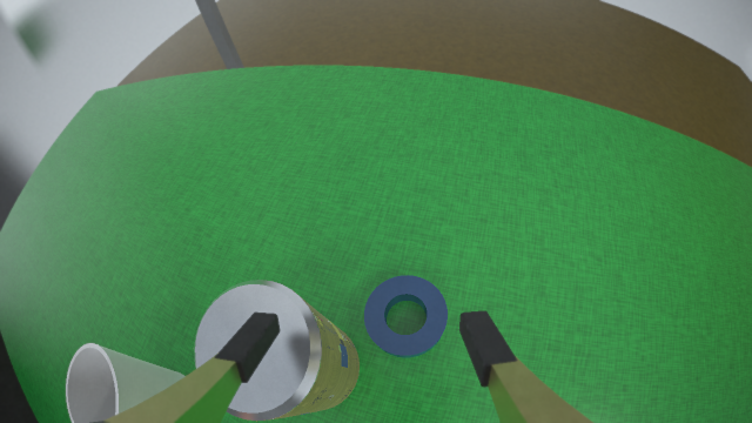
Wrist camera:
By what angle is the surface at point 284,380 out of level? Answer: 0°
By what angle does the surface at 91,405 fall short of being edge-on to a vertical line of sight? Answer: 2°
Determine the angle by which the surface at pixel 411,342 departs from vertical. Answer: 90°
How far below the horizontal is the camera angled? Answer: 57°
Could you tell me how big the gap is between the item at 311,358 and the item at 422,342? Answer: 0.015 m
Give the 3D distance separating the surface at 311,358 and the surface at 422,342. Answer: 0.106 m
